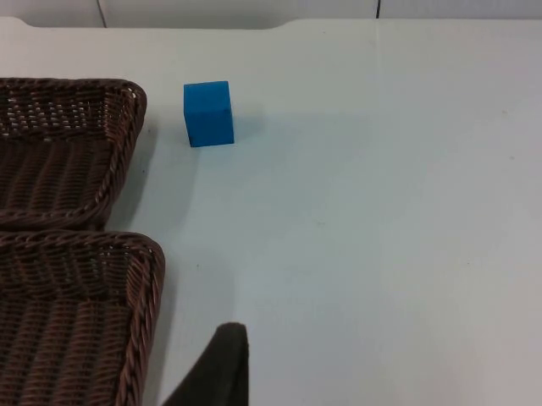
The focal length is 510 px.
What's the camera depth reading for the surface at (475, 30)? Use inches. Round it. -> Roughly 28 inches.
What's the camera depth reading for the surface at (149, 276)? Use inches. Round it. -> Roughly 15 inches.
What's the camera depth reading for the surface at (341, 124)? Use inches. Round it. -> Roughly 23 inches.
